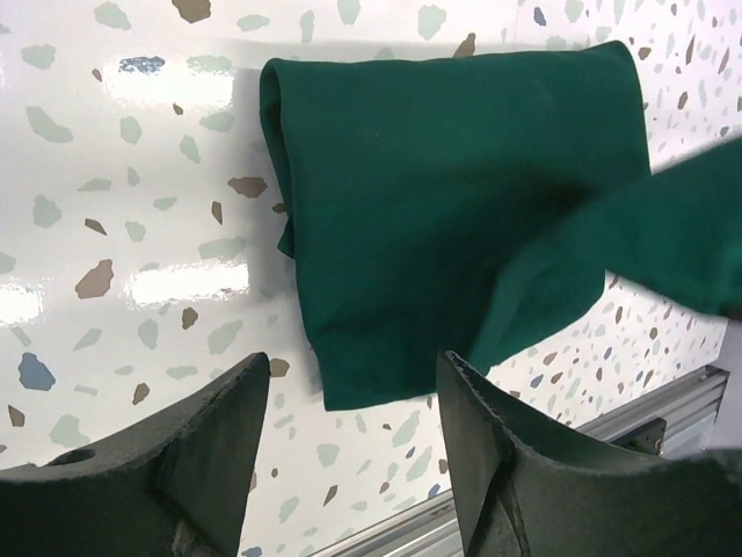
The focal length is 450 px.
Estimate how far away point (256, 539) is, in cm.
31.7
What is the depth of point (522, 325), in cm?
32.9
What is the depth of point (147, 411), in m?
0.25
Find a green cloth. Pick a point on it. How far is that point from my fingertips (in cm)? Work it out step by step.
Where the fingertips would meet: at (353, 357), depth ≈ 14.8 cm
Green cloth: at (465, 194), depth ≈ 27.1 cm
Forward = object depth − fingertip depth = 27.1 − 14.8 = 12.3 cm
Right of the fingertips ≈ 6.0 cm
Down from the fingertips ≈ -7.7 cm
Distance = √(forward² + right² + down²) = √(12.3² + 6.0² + (-7.7)²) = 15.7 cm
